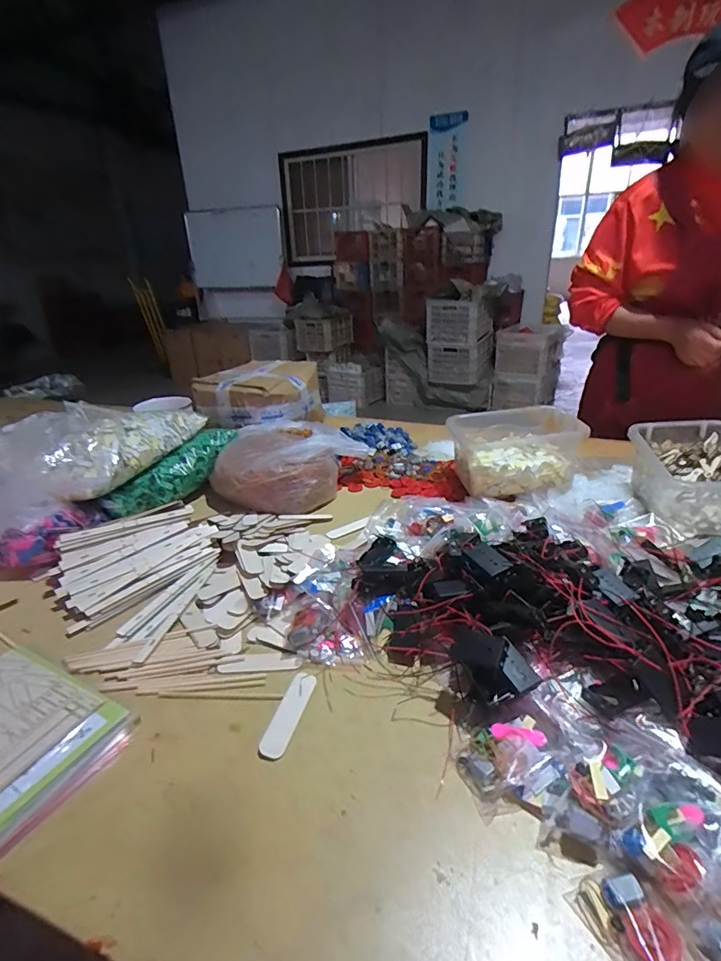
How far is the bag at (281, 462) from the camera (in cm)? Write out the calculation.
Edges: (220, 453), (373, 453)
Actual size ≈ 33.0 cm
Size in the image = 373 − 220 = 153 px
Focal length ≈ 460 px
Distance from the camera = focal length × actual size ÷ size in the image = 460 × 33.0 ÷ 153 = 99.2 cm
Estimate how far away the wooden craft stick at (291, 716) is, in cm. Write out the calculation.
Edges: (307, 673), (266, 760)
Actual size ≈ 10.6 cm
Size in the image = √((307 − 266)² + (760 − 673)²) = 96 px
Distance from the camera = focal length × actual size ÷ size in the image = 460 × 10.6 ÷ 96 = 50.8 cm
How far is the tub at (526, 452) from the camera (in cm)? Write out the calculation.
Edges: (454, 450), (589, 434)
Actual size ≈ 27.8 cm
Size in the image = √((589 − 454)² + (450 − 434)²) = 136 px
Distance from the camera = focal length × actual size ÷ size in the image = 460 × 27.8 ÷ 136 = 94.0 cm
